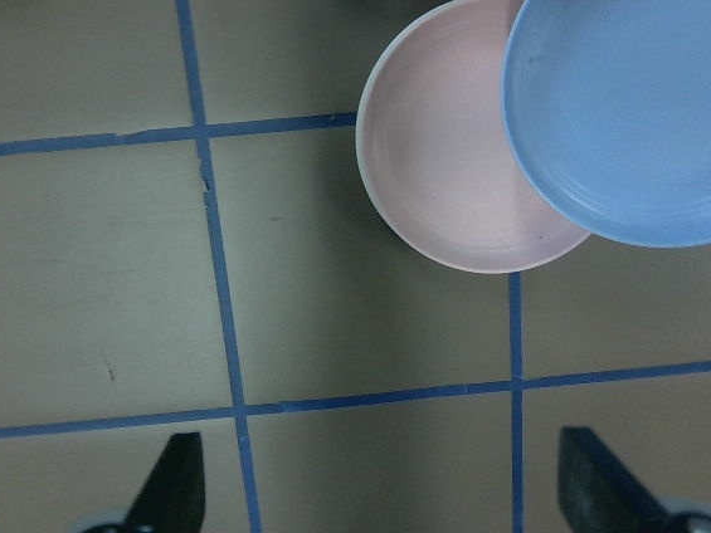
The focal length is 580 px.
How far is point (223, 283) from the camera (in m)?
0.48
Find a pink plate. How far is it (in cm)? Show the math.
Position in the image: (444, 180)
Edge pixels: (423, 17), (493, 271)
Size in the image = sqrt((493 - 423)^2 + (271 - 17)^2) = 263 px
Actual size ≈ 19.9 cm
Depth = focal length * actual size / size in the image = 580 * 19.9 / 263 = 43.9 cm
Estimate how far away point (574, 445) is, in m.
0.14
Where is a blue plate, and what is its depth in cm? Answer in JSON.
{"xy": [618, 74], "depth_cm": 38.7}
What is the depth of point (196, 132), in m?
0.45
